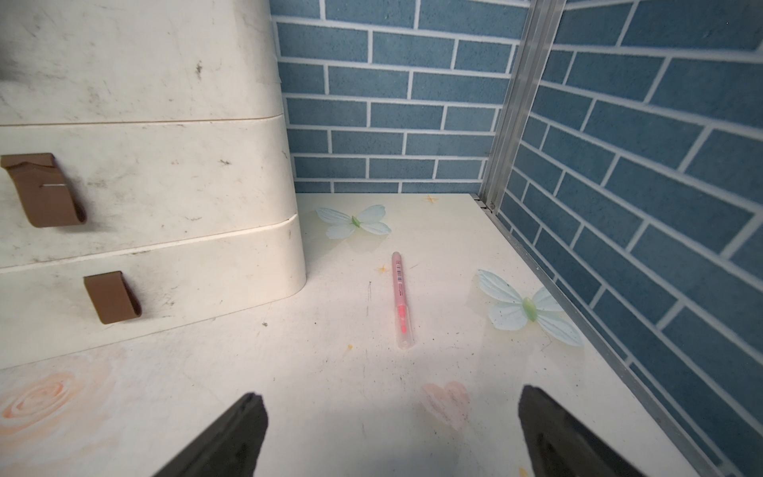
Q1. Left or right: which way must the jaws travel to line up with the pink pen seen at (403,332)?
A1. right

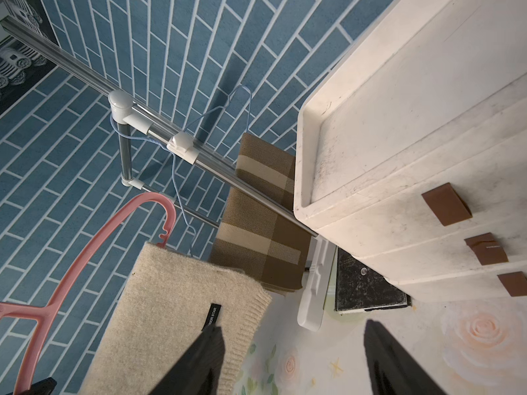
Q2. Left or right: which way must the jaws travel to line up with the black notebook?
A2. right

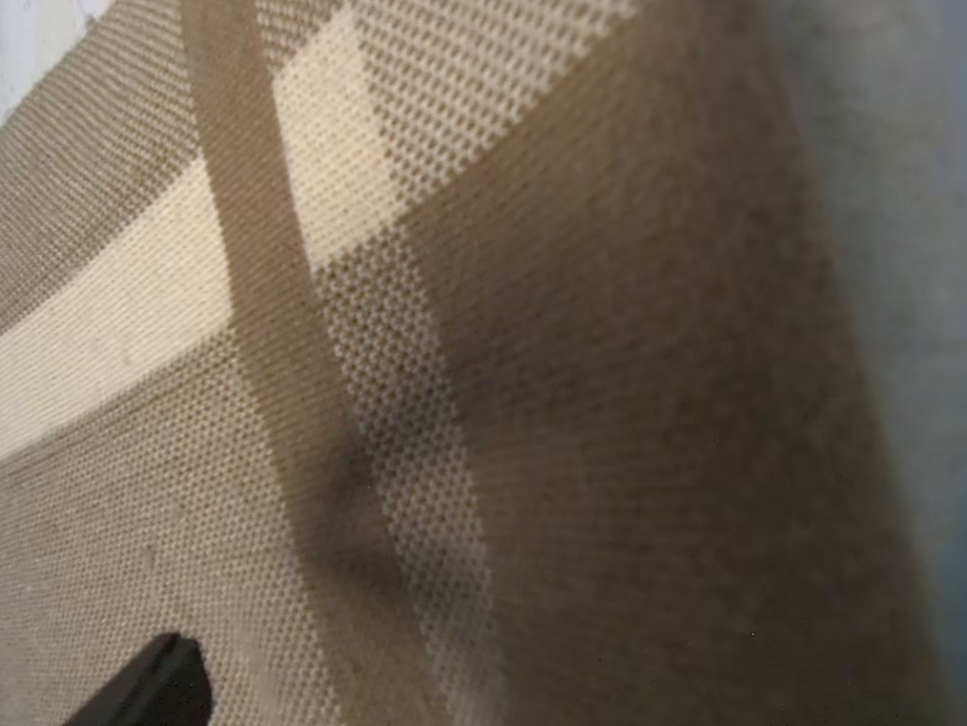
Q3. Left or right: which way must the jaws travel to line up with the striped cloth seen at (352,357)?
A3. left

